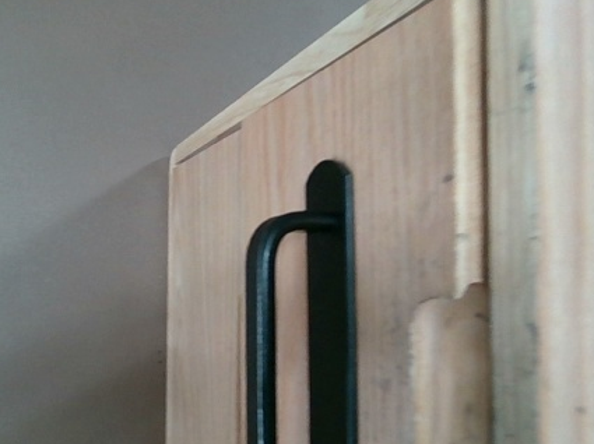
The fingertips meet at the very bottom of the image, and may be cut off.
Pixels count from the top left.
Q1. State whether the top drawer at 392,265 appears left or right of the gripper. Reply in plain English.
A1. Relative to the end effector, the top drawer at 392,265 falls on the right.

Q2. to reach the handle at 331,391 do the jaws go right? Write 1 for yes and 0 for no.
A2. 1

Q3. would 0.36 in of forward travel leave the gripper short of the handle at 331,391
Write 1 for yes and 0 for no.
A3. 1

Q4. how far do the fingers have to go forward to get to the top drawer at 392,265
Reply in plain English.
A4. Along where the gripper points, the separation between its tips and the top drawer at 392,265 is 7 mm.

